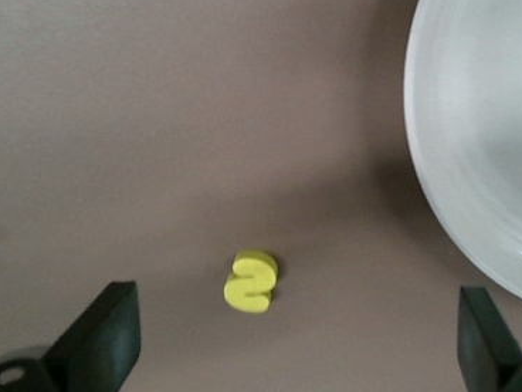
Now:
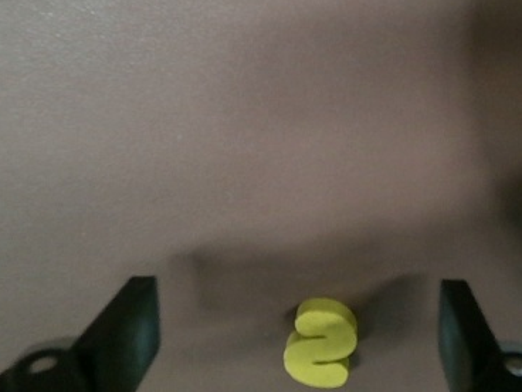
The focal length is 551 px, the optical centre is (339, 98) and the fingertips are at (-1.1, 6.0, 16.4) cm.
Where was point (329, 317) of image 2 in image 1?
[257, 263]
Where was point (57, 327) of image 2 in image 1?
[58, 267]
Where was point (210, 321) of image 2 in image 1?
[173, 261]
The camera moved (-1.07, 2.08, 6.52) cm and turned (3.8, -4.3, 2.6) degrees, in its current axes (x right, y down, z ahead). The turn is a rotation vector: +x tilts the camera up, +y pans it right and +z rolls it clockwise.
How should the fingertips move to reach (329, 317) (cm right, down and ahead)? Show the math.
In image 1: (257, 263)
Lens distortion: small
With the camera's turn undone = (257, 263) rotated by (-3.8, 4.3, -2.6) degrees = (306, 305)
Parallax in x = 306 − 329 = -23 px
Pixels from centre = 306 − 339 = -33 px
Depth = (focal length × move right − pixels from centre × move ahead) / parallax = (551 × (-1.07) − (-33) × 6.52) / (-23) = (-589.57 − (-215.16)) / (-23) = -374.41 / (-23) = 16.3 cm
Right of the camera = (x − centre x) × depth / focal length = (329 − 339) × 16.3 / 551 = -0.3 cm
Down from the camera = (y − centre y) × depth / focal length = (317 − 98) × 16.3 / 551 = 6.5 cm
From the fingertips = (right, down, depth) − fingertips = (-0.3, 6.5, 16.3) − (-1.1, 6.0, 16.4) = (0.8, 0.5, -0.1) cm
Between the fingers? yes
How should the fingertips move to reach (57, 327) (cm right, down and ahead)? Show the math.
In image 1: (58, 267)
Lens distortion: small
With the camera's turn undone = (58, 267) rotated by (-3.8, 4.3, -2.6) degrees = (111, 313)
Parallax in x = 111 − 57 = 54 px
Pixels from centre = 111 − 339 = -228 px
Depth = (focal length × move right − pixels from centre × move ahead) / parallax = (551 × (-1.07) − (-228) × 6.52) / 54 = (-589.57 − (-1486.56)) / 54 = 896.99 / 54 = 16.6 cm
Right of the camera ≈ -8.6 cm
Down from the camera ≈ 7.0 cm
From the fingertips = (right, down, depth) − fingertips = (-8.6, 7.0, 16.6) − (-1.1, 6.0, 16.4) = (-7.5, 1.0, 0.2) cm
Between the fingers? no
